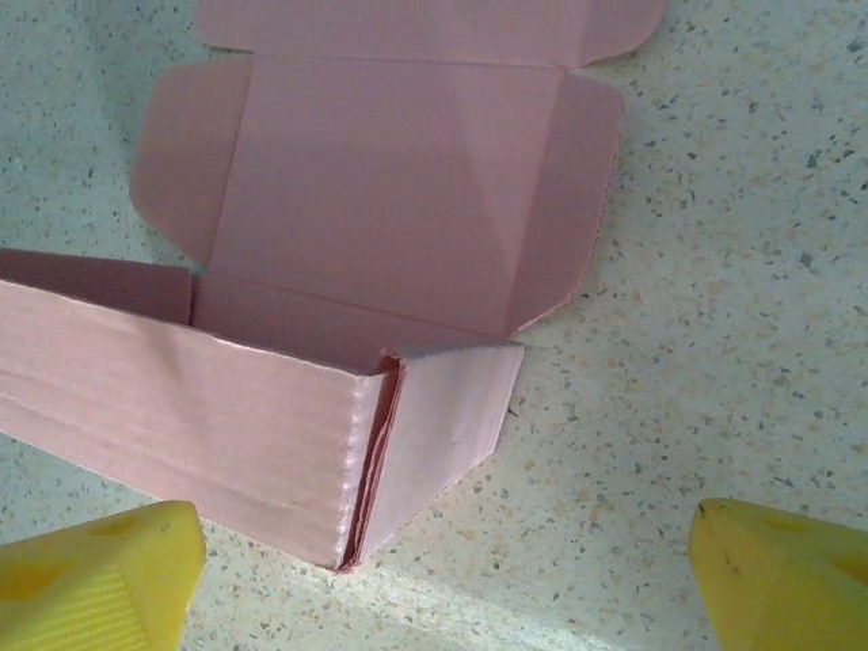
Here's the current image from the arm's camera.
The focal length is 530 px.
(1) how far do the fingers have to go forward to get to the lid at pixel (x=517, y=33)
A: 31 centimetres B: 16 centimetres
Solution: B: 16 centimetres
(2) How far ahead of the fingertips, along the gripper's axis, is the paper box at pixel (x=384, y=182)?
A: 15 centimetres B: 21 centimetres
Solution: A: 15 centimetres
(3) Which side would I find the paper box on relative to my fingers, left or right?
A: left B: right
Solution: A: left
